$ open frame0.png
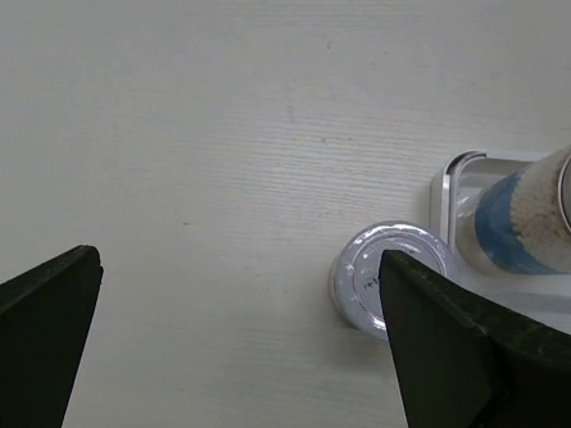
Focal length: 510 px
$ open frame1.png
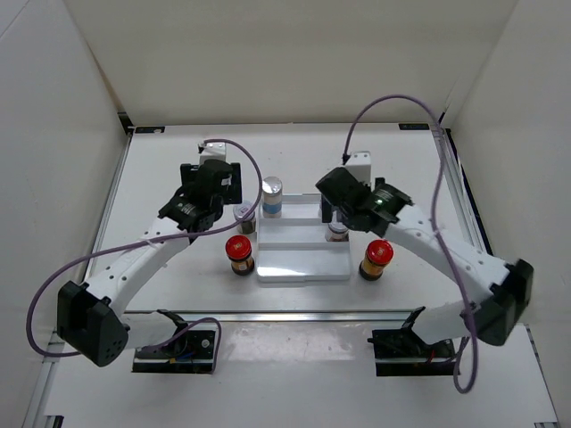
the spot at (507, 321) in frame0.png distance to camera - 9.2 centimeters.
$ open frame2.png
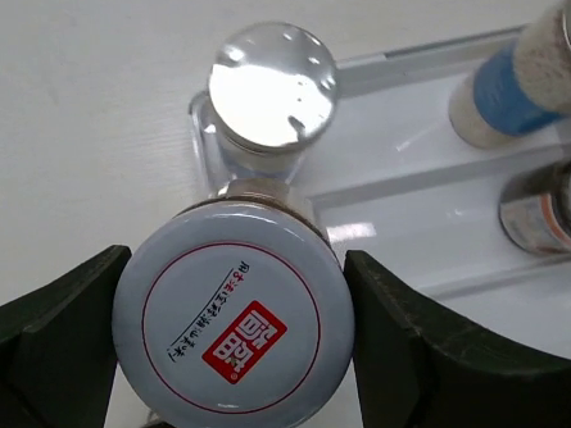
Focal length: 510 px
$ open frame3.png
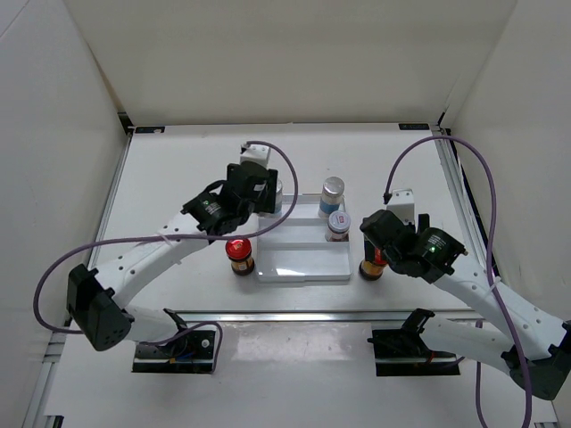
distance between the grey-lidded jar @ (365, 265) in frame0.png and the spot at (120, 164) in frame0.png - 20.9 centimeters.
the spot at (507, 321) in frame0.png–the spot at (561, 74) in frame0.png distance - 33.8 centimeters.
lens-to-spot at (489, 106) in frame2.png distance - 32.5 centimeters.
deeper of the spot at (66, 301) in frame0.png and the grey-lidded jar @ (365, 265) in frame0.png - The grey-lidded jar @ (365, 265) in frame0.png.
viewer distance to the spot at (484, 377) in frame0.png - 8.2 centimeters.
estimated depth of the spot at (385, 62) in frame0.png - 37.5 centimeters.
